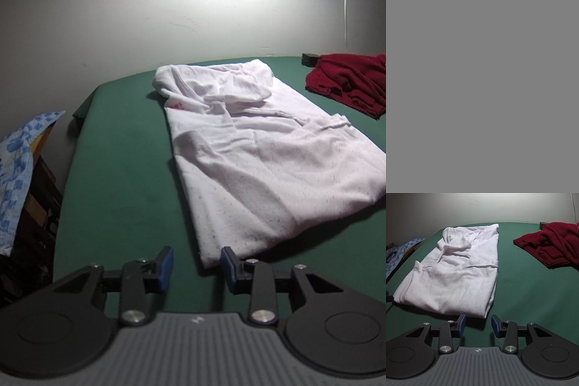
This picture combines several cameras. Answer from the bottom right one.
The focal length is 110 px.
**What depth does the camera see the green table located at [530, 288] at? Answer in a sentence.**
The z-distance from the camera to the green table located at [530, 288] is 22.5 centimeters.

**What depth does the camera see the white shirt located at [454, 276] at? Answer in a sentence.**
The z-distance from the camera to the white shirt located at [454, 276] is 26.8 centimeters.

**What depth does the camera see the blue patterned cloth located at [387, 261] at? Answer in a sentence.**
The z-distance from the camera to the blue patterned cloth located at [387, 261] is 51.8 centimeters.

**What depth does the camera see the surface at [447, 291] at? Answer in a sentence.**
The z-distance from the camera to the surface at [447, 291] is 24.1 centimeters.

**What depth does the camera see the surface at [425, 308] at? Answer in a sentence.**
The z-distance from the camera to the surface at [425, 308] is 20.7 centimeters.

